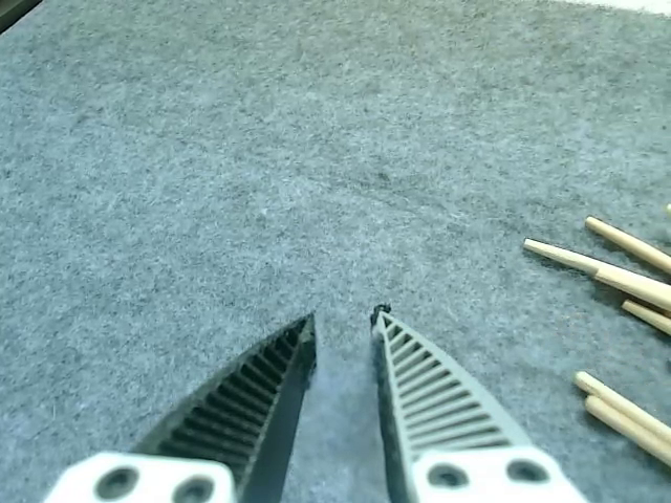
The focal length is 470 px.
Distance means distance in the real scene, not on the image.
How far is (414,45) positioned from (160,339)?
21.8 cm

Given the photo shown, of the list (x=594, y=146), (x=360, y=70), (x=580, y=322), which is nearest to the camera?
(x=580, y=322)

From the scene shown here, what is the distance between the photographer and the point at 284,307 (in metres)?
0.21

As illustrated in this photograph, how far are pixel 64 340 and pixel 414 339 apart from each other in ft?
0.57

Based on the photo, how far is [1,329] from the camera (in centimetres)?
22.9

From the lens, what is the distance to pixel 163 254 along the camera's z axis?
0.24m

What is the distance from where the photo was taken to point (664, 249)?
0.613 ft

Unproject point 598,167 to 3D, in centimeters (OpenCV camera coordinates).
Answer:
(11.8, -3.8, 21.3)

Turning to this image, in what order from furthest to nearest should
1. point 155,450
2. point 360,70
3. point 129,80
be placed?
point 129,80 → point 360,70 → point 155,450

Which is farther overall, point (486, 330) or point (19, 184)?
point (19, 184)

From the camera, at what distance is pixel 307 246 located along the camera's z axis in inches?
8.70

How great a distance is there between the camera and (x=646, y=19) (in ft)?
0.85

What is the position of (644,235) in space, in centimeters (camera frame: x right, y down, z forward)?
(12.5, -0.7, 19.1)

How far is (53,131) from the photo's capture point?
306 mm

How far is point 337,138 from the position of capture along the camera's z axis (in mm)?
255

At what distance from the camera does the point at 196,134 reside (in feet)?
0.92

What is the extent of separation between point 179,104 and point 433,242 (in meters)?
0.19

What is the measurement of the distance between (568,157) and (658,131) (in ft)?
0.14

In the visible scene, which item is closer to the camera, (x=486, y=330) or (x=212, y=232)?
(x=486, y=330)

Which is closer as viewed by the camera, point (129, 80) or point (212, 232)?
point (212, 232)

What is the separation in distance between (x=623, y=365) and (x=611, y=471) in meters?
0.04

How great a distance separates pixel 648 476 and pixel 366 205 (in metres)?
0.15

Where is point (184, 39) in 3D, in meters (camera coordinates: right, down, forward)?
(-0.107, -0.151, 0.337)
